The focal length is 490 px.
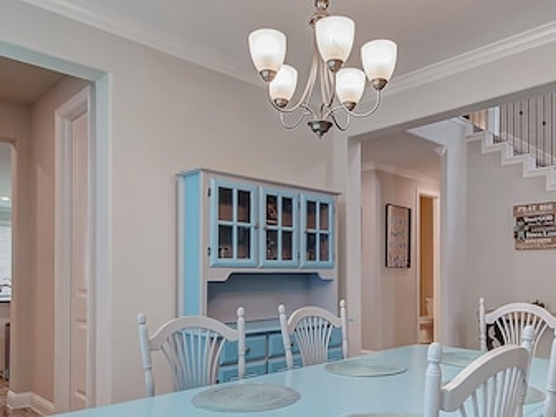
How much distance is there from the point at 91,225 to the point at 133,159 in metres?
0.52

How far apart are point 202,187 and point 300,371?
136 cm

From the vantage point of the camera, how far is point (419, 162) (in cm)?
653

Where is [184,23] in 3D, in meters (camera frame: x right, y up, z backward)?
(-0.55, 1.10, -3.11)

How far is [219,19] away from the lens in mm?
3027

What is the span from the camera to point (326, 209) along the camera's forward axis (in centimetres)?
378

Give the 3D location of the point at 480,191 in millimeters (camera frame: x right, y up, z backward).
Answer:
(2460, 202, -5758)

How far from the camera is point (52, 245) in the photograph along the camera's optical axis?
13.3 feet

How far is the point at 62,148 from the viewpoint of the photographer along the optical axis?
13.0 ft

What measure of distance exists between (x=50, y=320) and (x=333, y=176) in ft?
8.52

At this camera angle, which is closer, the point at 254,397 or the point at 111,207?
the point at 254,397

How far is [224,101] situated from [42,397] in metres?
2.81

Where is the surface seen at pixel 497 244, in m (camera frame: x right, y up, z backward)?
(2.59, -0.42, -5.54)

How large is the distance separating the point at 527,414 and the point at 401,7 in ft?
7.32

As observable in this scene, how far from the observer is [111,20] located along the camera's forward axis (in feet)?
9.98

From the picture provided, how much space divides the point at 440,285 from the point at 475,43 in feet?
10.7

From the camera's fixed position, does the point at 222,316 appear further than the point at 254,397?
Yes

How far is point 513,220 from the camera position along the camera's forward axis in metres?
5.44

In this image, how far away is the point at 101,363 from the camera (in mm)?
2914

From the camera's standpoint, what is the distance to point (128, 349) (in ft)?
9.64

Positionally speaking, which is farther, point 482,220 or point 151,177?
point 482,220

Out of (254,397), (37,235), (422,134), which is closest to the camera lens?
(254,397)

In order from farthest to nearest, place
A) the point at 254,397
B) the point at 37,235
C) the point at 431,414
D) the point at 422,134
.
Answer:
the point at 422,134, the point at 37,235, the point at 254,397, the point at 431,414
